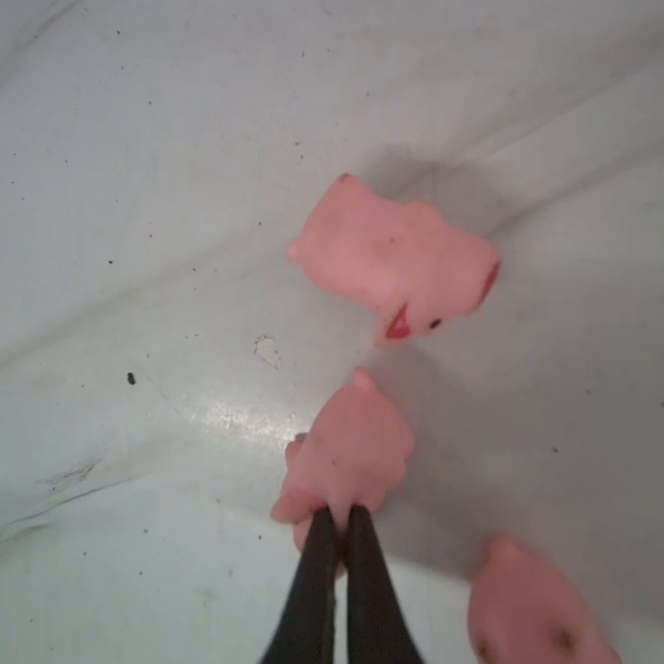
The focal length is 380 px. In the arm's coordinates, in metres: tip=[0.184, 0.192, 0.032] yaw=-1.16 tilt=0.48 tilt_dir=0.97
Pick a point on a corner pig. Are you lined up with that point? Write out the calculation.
Corner pig: at (539, 615)
Spot straight below the gripper: (352, 482)
Error right in the picture: about 0.047 m
Error up in the picture: about -0.014 m
Picture right, in the arm's axes = (cos(yaw), sin(yaw)) = (cos(-1.16), sin(-1.16)) = (0.399, -0.917)
Picture up, in the arm's axes = (-sin(yaw), cos(yaw)) = (0.917, 0.399)
Move = error right * picture right + error up * picture up = 0.047 * (0.399, -0.917) + (-0.014) * (0.917, 0.399) = (0.006, -0.049) m
Target = tip + move = (0.184, 0.192) + (0.006, -0.049) = (0.190, 0.143) m
Distance to move = sqrt(0.006^2 + (-0.049)^2) = 0.049 m
Lined up (within 0.02 m)? 0.049 >= 0.02, so no
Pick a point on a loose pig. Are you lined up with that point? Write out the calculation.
Loose pig: at (396, 264)
Spot straight below the gripper: (352, 482)
Error right in the picture: about 0.016 m
Error up in the picture: about 0.060 m
Picture right, in the arm's axes = (cos(yaw), sin(yaw)) = (cos(-1.16), sin(-1.16)) = (0.399, -0.917)
Picture up, in the arm's axes = (-sin(yaw), cos(yaw)) = (0.917, 0.399)
Move = error right * picture right + error up * picture up = 0.016 * (0.399, -0.917) + 0.060 * (0.917, 0.399) = (0.061, 0.009) m
Target = tip + move = (0.184, 0.192) + (0.061, 0.009) = (0.245, 0.201) m
Distance to move = sqrt(0.061^2 + 0.009^2) = 0.062 m
Lined up (within 0.02 m)? 0.062 >= 0.02, so no
